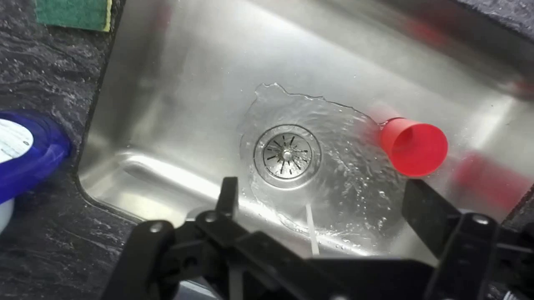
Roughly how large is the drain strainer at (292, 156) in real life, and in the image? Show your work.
Actual size ≈ 11.0 cm
Opposite edges: (254, 156), (320, 156)
Size in pixels = 320 - 254 = 66 px
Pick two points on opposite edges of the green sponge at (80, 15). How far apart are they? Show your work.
Actual size ≈ 7.3 cm
Opposite edges: (36, 15), (110, 15)
Size in pixels = 110 - 36 = 74 px
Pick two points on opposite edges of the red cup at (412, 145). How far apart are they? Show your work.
Actual size ≈ 7.4 cm
Opposite edges: (406, 175), (418, 122)
Size in pixels = √((418 - 406)² + (175 - 122)²) = 54 px
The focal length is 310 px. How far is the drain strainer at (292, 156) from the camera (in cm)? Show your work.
Depth = focal length · actual size / size in pixels = 310 · 11.0 / 66 = 51.7 cm
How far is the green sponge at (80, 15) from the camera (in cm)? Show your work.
Depth = focal length · actual size / size in pixels = 310 · 7.3 / 74 = 30.6 cm
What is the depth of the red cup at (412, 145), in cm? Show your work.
Depth = focal length · actual size / size in pixels = 310 · 7.4 / 54 = 42.5 cm
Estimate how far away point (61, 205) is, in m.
0.396
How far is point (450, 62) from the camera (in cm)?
45.0
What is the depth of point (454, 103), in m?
0.471
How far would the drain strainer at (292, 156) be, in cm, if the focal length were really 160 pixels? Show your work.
Depth = focal length · actual size / size in pixels = 160 · 11.0 / 66 = 26.7 cm
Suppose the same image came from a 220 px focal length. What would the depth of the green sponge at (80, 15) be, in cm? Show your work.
Depth = focal length · actual size / size in pixels = 220 · 7.3 / 74 = 21.7 cm
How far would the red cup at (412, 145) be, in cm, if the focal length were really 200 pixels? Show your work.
Depth = focal length · actual size / size in pixels = 200 · 7.4 / 54 = 27.4 cm
